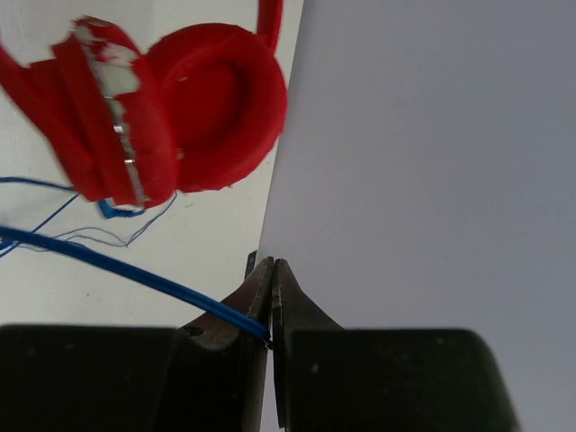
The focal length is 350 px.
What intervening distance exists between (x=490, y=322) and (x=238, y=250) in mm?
482

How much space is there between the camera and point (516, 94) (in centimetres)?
49.9

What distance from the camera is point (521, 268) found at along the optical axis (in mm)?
551

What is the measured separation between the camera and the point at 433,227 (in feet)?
1.999

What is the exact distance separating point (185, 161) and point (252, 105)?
0.149 feet

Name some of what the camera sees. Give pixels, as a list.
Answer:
- thin blue cable (108, 261)

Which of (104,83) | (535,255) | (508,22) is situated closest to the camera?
(104,83)

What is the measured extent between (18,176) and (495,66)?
2.005 feet

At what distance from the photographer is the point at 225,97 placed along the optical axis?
0.188 meters

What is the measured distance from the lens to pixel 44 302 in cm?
40.5

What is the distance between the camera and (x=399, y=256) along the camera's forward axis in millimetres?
655

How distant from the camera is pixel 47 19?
0.308 meters

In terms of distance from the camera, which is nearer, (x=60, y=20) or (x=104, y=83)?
(x=104, y=83)

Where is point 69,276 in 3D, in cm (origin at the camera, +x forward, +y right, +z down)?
(42.0, -26.3, 6.7)

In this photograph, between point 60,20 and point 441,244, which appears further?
point 441,244

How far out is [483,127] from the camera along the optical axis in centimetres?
53.1

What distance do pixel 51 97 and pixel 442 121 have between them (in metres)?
0.550

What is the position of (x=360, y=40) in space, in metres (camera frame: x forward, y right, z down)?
(0.592, 0.122, -0.307)
